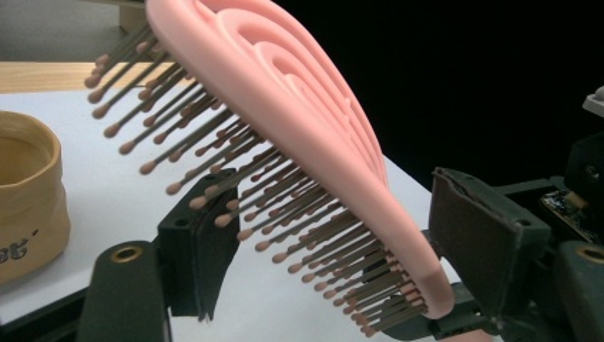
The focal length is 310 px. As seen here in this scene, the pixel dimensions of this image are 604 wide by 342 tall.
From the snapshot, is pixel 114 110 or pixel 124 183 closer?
pixel 124 183

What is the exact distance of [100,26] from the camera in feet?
5.613

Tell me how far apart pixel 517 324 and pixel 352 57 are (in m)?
1.258

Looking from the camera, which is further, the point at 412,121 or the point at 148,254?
the point at 412,121

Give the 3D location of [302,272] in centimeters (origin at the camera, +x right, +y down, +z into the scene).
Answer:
(0.0, 8.5, 26.0)

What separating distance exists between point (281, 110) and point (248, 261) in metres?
0.216

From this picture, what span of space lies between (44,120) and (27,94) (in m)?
0.042

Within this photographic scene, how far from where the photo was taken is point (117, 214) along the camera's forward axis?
23.7cm

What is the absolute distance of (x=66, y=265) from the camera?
0.198 m

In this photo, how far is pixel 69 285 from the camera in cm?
19.0

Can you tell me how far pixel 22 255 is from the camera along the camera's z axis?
0.168 m

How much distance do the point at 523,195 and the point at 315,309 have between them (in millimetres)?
162

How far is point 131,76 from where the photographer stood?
0.410 metres

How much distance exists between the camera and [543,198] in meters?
0.156

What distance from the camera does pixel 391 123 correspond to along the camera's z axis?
3.877ft

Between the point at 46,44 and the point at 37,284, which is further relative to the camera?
the point at 46,44

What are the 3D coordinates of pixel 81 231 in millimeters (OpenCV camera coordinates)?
(-156, 43, 217)

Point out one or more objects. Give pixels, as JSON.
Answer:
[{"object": "bristles", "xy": [247, 200]}]
